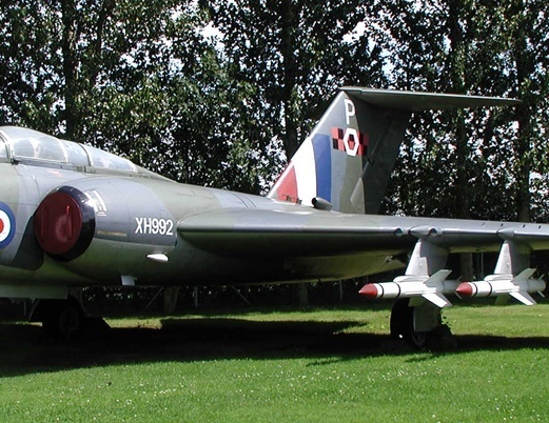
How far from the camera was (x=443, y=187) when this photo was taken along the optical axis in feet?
93.4

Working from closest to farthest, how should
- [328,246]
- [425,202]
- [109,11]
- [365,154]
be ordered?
[328,246]
[365,154]
[109,11]
[425,202]

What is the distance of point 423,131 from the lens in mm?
28273

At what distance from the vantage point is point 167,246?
13589 mm

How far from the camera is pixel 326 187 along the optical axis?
60.3ft

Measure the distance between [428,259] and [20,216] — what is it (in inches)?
250

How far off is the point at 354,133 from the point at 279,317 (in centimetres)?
665

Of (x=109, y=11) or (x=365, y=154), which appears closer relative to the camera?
(x=365, y=154)

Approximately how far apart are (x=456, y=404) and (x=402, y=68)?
69.5 ft

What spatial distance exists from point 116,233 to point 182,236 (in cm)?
157

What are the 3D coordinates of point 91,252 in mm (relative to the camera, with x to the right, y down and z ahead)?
(-2683, 596, 12213)

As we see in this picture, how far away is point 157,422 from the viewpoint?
26.2ft

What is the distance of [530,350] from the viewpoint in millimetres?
12918

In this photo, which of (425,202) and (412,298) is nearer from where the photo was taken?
(412,298)

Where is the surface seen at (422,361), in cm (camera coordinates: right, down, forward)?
(214, 218, 1217)

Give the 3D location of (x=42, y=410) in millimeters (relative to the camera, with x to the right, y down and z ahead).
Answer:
(-2445, 2106, 8709)

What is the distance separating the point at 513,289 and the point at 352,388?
4422 millimetres

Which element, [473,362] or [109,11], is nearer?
[473,362]

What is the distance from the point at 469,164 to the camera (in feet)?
90.0

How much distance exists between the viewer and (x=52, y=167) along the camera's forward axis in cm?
1293

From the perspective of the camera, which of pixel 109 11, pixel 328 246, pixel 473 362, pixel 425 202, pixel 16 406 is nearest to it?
pixel 16 406

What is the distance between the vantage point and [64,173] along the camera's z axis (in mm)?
12991

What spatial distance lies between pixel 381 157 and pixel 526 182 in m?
9.86
